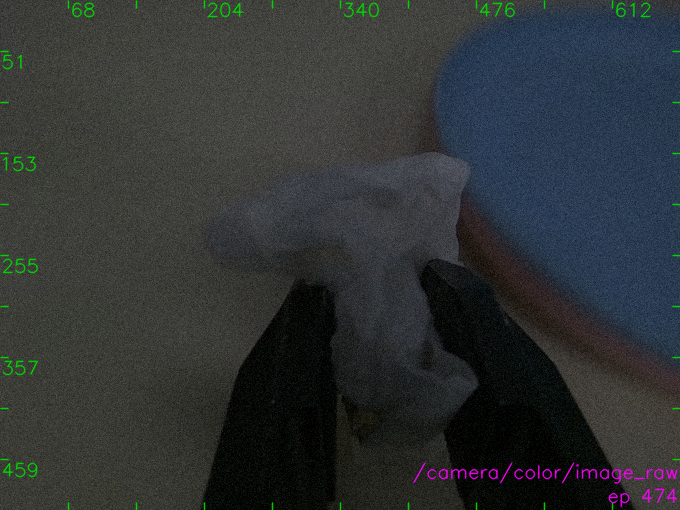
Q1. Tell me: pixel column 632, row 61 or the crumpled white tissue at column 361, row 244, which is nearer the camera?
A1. crumpled white tissue at column 361, row 244

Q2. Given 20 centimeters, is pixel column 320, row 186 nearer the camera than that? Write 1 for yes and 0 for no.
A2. 1

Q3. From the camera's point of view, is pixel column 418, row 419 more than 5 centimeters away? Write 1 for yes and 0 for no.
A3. 1

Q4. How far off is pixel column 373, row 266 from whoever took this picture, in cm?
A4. 7.7

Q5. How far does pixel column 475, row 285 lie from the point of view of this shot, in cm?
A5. 7.4

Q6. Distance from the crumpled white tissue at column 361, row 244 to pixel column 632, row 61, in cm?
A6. 21.4

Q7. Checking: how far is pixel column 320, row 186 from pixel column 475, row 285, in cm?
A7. 3.3

